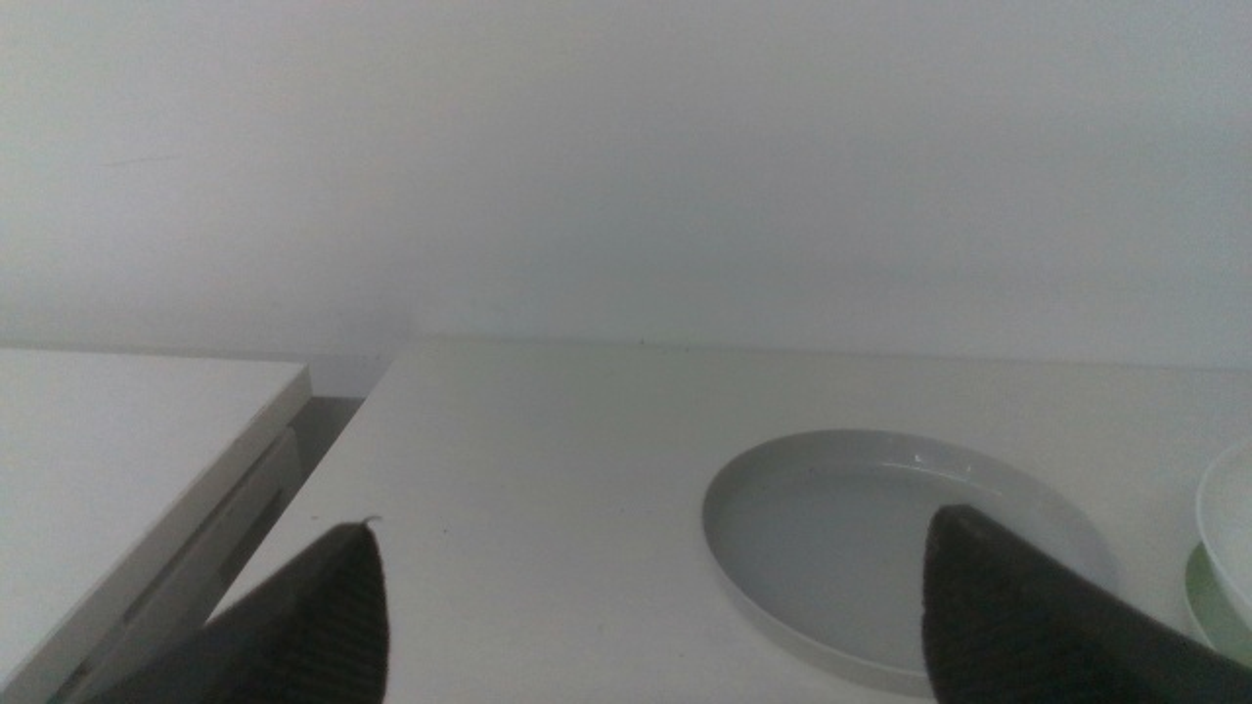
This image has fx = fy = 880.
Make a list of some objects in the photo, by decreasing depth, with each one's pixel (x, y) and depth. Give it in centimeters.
- white bowl: [1225, 487], 48.5 cm
- gray round plate: [818, 538], 44.5 cm

